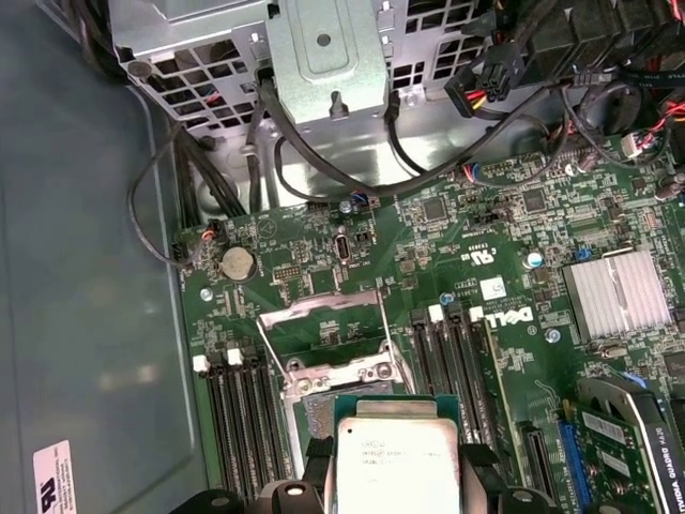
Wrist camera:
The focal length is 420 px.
| the metal drive cage at 322,55 depth from viewpoint | 7.0 inches |
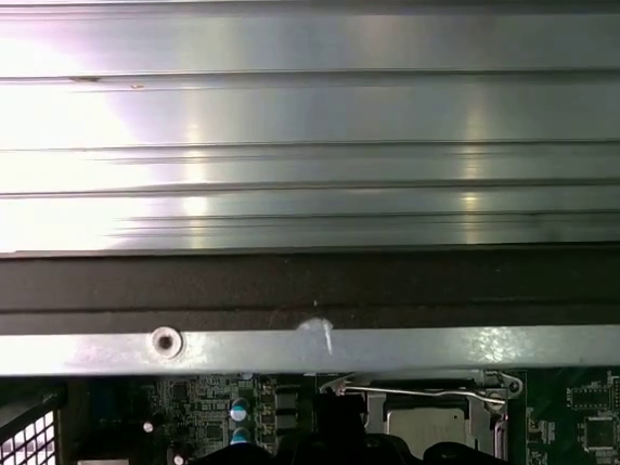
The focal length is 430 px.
| the case wall at 311,292 depth from viewpoint | 2.6 inches |
